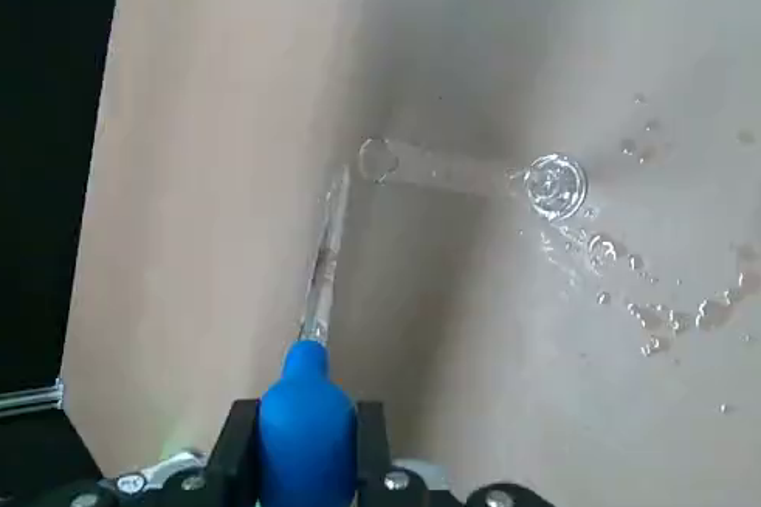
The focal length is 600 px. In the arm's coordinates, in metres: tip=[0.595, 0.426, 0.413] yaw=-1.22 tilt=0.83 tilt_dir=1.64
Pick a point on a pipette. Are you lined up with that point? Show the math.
Pipette: pixel (307, 431)
Going straight down, the gripper lands at: (742, 324)
Error right in the picture: about 0.017 m (measured parallel to the ground, though from here the point appears left of the landing spot)
Error up in the picture: about 0.006 m (measured parallel to the ground, though from here the point appears below the landing spot)
Picture right, in the arm's axes = (cos(yaw), sin(yaw)) = (cos(-1.22), sin(-1.22)) = (0.344, -0.939)
Picture up, in the arm's axes = (-sin(yaw), cos(yaw)) = (0.939, 0.344)
Move = error right * picture right + error up * picture up = 0.017 * (0.344, -0.939) + 0.006 * (0.939, 0.344) = (0.011, -0.014) m
Target = tip + move = (0.595, 0.426) + (0.011, -0.014) = (0.606, 0.412) m
Distance to move = sqrt(0.011^2 + (-0.014)^2) = 0.018 m
Lined up (within 0.02 m)? 0.018 < 0.02, so yes
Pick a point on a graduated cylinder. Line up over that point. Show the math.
Graduated cylinder: pixel (382, 163)
Going straight down, the gripper lands at: (742, 324)
Error right in the picture: about -0.134 m
Error up in the picture: about 0.110 m
Picture right, in the arm's axes = (cos(yaw), sin(yaw)) = (cos(-1.22), sin(-1.22)) = (0.344, -0.939)
Picture up, in the arm's axes = (-sin(yaw), cos(yaw)) = (0.939, 0.344)
Move = error right * picture right + error up * picture up = -0.134 * (0.344, -0.939) + 0.110 * (0.939, 0.344) = (0.057, 0.164) m
Target = tip + move = (0.595, 0.426) + (0.057, 0.164) = (0.652, 0.590) m
Distance to move = sqrt(0.057^2 + 0.164^2) = 0.174 m
Lined up to begin with (within 0.02 m)? 0.174 >= 0.02, so no
